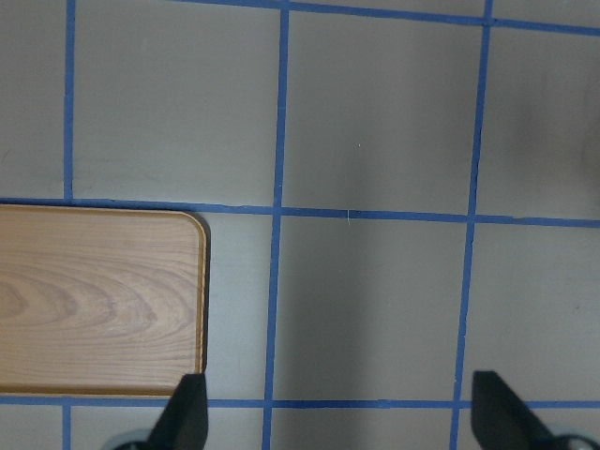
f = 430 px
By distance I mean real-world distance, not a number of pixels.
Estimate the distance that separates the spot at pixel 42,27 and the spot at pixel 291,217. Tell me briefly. 0.357 m or so.
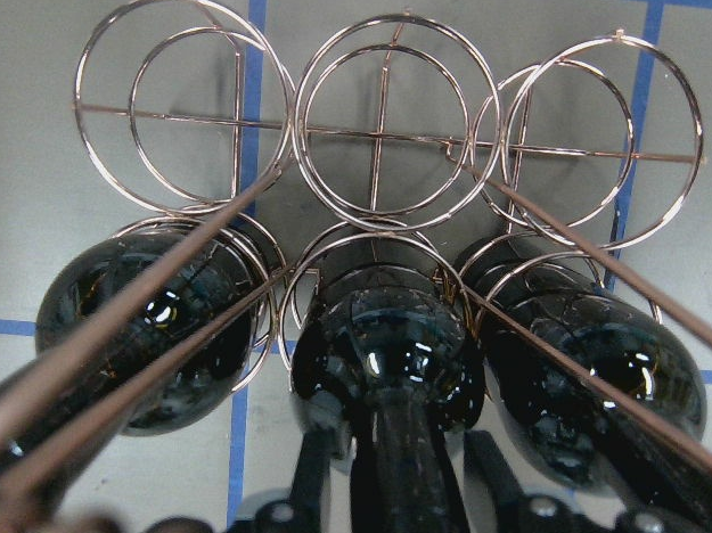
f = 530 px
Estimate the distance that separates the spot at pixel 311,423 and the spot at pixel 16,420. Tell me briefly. 0.093 m or so.
